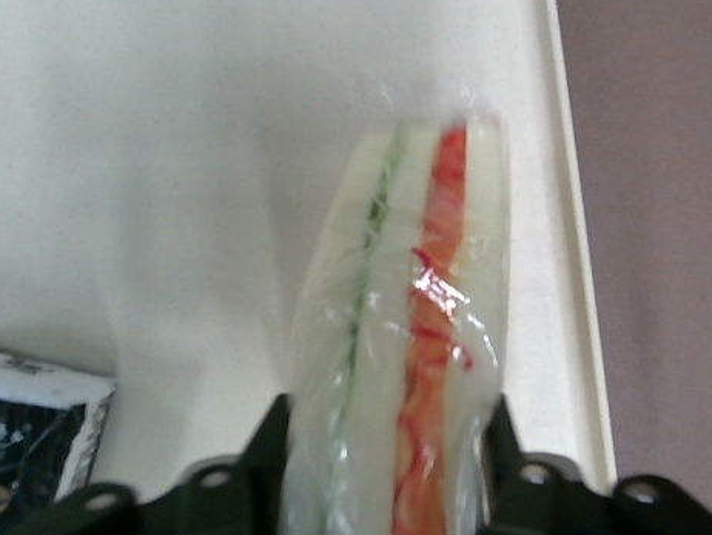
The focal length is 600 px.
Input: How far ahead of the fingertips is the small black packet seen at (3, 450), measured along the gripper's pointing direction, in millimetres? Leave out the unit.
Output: 18
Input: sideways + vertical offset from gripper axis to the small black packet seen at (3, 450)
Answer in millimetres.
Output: left by 118, down by 20
